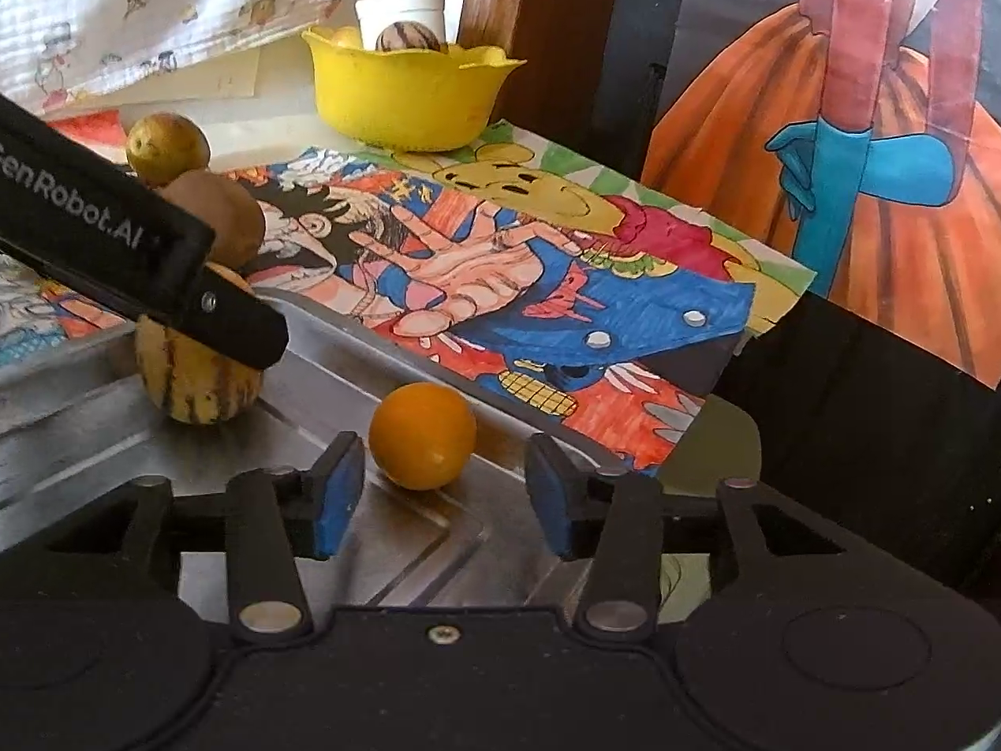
1. If I flick the orange skirt sideways toward whichever left-or-right border of the image is closest, does it go left or right?
Right
2. With one ping from a sonar on the camera, would it pick up the echo off the orange skirt before the one off the small orange fruit @ (424, 426)?
No
3. Imagine walking toward the camera from a point far beyond both objects along its line of sight. Which would you reach first, the orange skirt or the small orange fruit @ (424, 426)?
The orange skirt
4. Between the orange skirt and the small orange fruit @ (424, 426), which has the smaller pixel column number, counting from the image's left edge: the small orange fruit @ (424, 426) or the orange skirt?
The small orange fruit
5. Would the part of the tray @ (5, 456) be in the half of this photo touching the neighbouring image if the neighbour went on the right?
No
